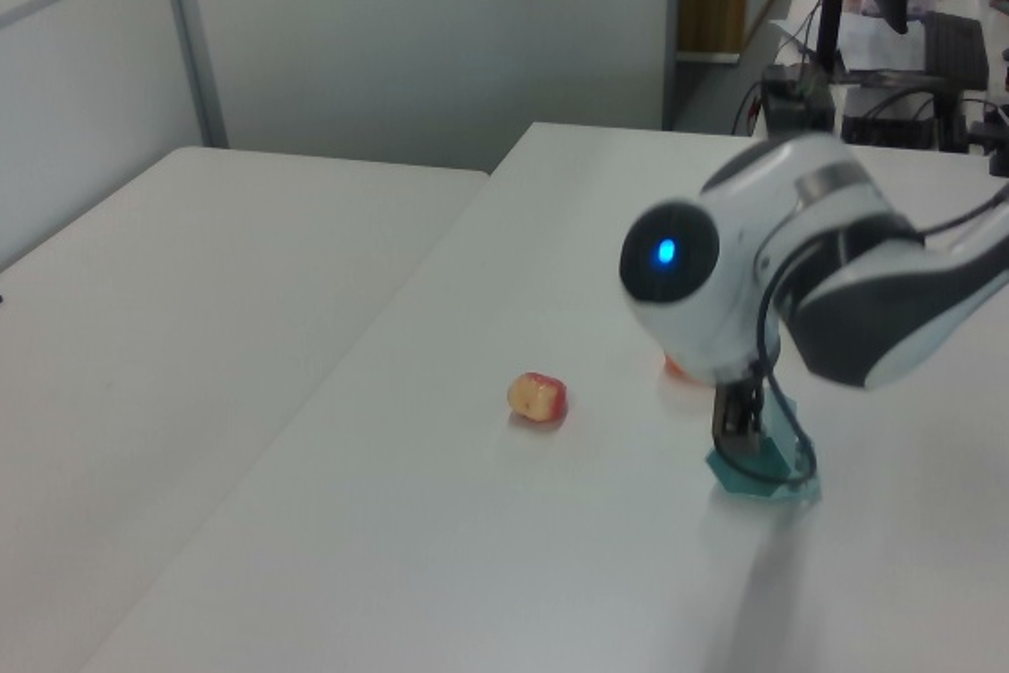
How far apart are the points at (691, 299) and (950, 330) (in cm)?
16.3
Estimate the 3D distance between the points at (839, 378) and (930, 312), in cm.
7.0
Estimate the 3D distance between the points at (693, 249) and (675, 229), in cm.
1.9
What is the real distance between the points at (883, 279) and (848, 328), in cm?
3.6
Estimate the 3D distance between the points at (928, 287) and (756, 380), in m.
0.23
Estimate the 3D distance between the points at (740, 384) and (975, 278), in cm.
23.2
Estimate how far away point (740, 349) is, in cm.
79.7
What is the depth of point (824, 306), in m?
0.69
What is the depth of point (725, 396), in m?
0.92
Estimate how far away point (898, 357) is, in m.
0.68
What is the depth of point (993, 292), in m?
0.70
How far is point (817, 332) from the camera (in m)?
0.70
